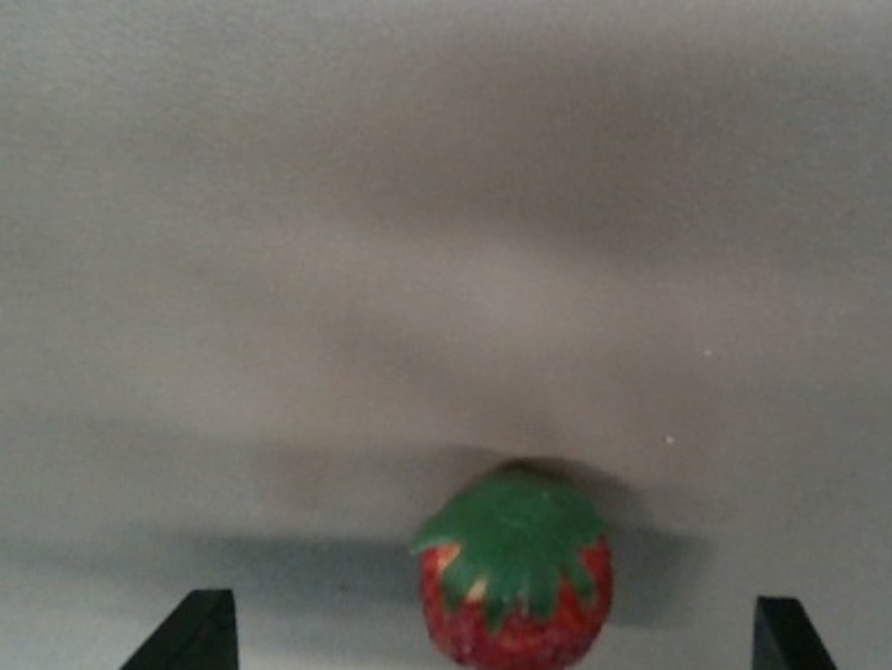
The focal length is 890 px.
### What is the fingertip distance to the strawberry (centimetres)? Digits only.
3.6

